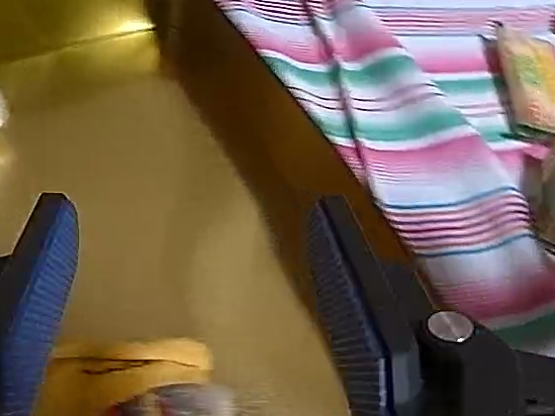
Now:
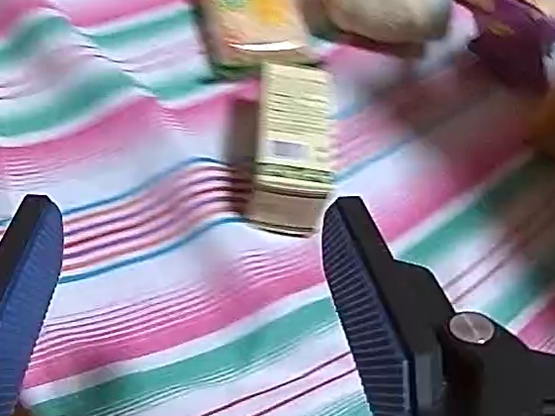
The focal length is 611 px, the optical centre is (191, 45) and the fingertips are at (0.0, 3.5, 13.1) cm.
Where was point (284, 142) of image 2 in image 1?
out of view
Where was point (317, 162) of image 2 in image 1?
out of view
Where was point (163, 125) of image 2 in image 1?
[488, 158]
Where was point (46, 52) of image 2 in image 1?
[400, 82]
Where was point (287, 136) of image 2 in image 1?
out of view
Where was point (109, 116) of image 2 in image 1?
[447, 142]
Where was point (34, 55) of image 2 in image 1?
[389, 83]
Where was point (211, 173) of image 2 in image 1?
[518, 200]
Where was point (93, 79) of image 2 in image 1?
[436, 112]
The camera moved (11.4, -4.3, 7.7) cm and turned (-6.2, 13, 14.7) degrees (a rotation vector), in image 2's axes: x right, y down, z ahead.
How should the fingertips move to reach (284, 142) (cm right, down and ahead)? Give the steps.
Match in image 1: out of view, so can't triangulate
Depth ≈ 24.5 cm
Right of the camera = (x − centre x) × depth / focal length = (284 − 191) × 24.5 / 611 = 3.7 cm
Down from the camera = (y − centre y) × depth / focal length = (142 − 45) × 24.5 / 611 = 3.9 cm
Offset = (right, down, depth) − fingertips = (3.7, 3.9, 24.5) − (0.0, 3.5, 13.1) = (3.7, 0.4, 11.4) cm
Between the fingers? no
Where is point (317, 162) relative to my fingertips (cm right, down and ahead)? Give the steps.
Match in image 1: out of view, so can't triangulate
Depth ≈ 23.8 cm
Right of the camera ≈ 5.0 cm
Down from the camera ≈ 4.7 cm
Offset = (right, down, depth) − fingertips = (5.0, 4.7, 23.8) − (0.0, 3.5, 13.1) = (5.0, 1.2, 10.7) cm
Between the fingers? no
